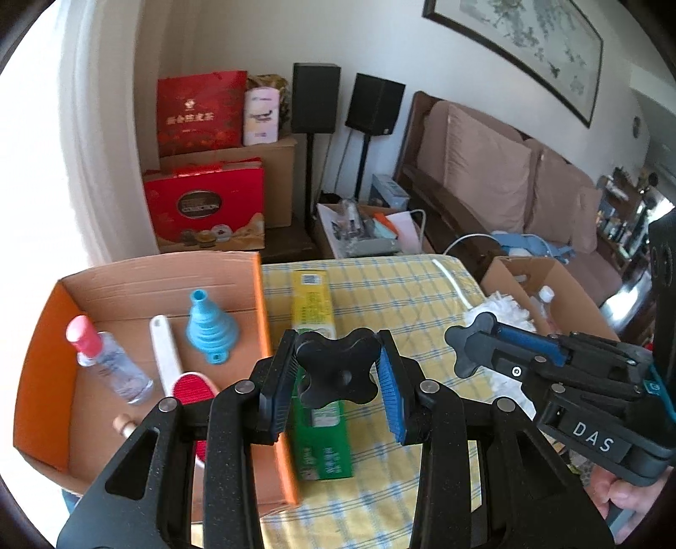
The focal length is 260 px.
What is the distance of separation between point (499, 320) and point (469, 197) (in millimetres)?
743

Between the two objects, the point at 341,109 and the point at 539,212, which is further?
the point at 539,212

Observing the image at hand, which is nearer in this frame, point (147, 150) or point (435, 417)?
point (435, 417)

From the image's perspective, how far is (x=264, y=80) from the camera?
2.134 feet

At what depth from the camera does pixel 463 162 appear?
85.8 centimetres

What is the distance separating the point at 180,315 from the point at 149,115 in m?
0.515

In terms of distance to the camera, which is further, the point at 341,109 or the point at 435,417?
the point at 341,109

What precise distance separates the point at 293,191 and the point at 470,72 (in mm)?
1044

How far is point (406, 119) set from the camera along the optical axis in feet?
3.269

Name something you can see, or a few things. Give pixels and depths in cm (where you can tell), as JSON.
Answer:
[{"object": "lint brush", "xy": [172, 363], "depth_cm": 22.9}, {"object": "blue collapsible funnel", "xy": [211, 328], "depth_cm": 25.9}, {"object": "orange box", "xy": [37, 358]}, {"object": "pink-capped bottle", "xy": [108, 367]}]

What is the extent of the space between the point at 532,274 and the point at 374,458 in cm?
53.3

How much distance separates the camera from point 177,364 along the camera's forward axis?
0.231m

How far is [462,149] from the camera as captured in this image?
0.850m

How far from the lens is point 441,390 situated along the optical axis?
0.249 feet

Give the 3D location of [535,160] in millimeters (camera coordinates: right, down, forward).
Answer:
(1047, -591, 982)

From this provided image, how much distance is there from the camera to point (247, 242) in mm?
682

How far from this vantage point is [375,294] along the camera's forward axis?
1.264 ft

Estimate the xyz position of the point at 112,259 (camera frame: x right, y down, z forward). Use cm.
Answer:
(-41.8, -2.5, 35.5)
